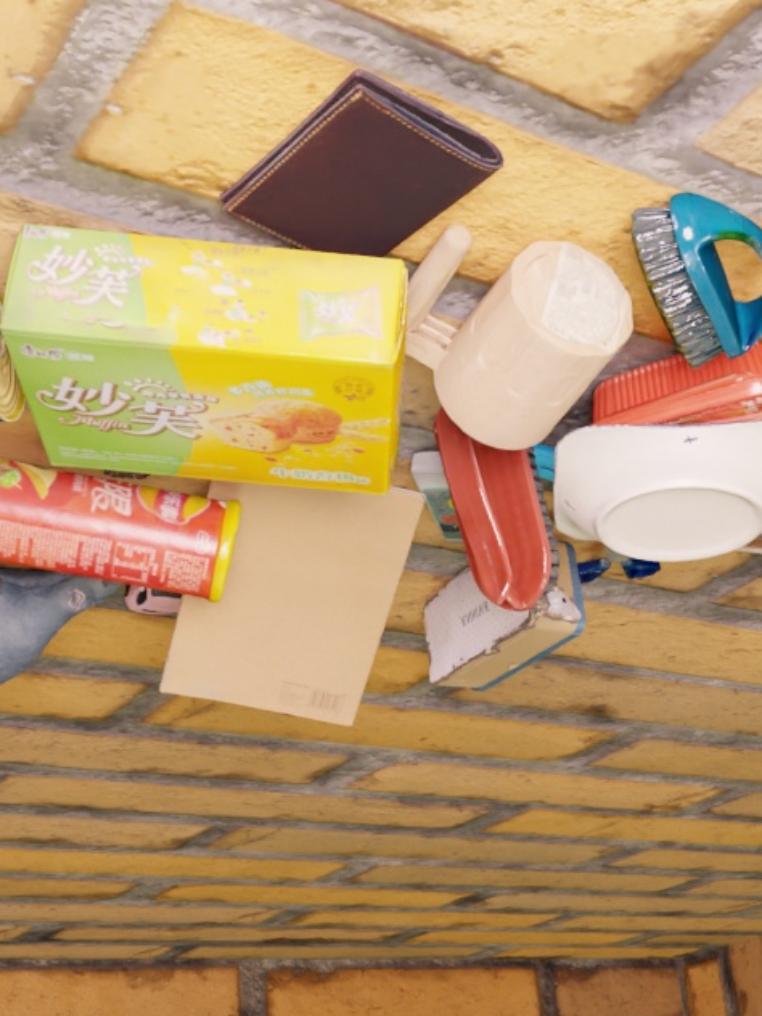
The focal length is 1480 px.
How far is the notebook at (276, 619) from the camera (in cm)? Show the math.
Edge pixels: (321, 490), (261, 710)
Real size across the line of sight ≈ 16.6 cm
Apparent size = sqrt((321 - 261)^2 + (710 - 490)^2) = 228 px
Depth = focal length * real size / apparent size = 1480 * 16.6 / 228 = 107.8 cm
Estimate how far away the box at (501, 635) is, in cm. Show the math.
Edge pixels: (426, 643), (582, 602)
Real size across the line of sight ≈ 13.7 cm
Apparent size = sqrt((582 - 426)^2 + (643 - 602)^2) = 161 px
Depth = focal length * real size / apparent size = 1480 * 13.7 / 161 = 125.9 cm
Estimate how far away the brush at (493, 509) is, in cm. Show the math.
Edge pixels: (444, 411), (495, 605)
Real size across the line of sight ≈ 13.4 cm
Apparent size = sqrt((495 - 444)^2 + (605 - 411)^2) = 201 px
Depth = focal length * real size / apparent size = 1480 * 13.4 / 201 = 98.7 cm
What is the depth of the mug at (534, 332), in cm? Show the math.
Edge pixels: (440, 405), (627, 290)
Real size across the line of sight ≈ 12.8 cm
Apparent size = sqrt((627 - 440)^2 + (405 - 290)^2) = 220 px
Depth = focal length * real size / apparent size = 1480 * 12.8 / 220 = 86.1 cm
